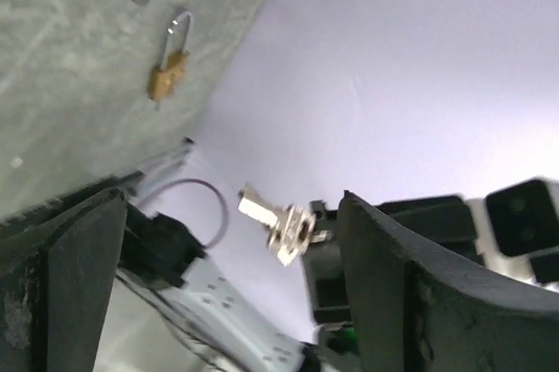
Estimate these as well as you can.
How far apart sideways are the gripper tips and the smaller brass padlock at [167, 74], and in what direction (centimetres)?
Left by 9 cm.
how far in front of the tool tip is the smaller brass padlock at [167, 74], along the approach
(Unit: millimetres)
307 mm.
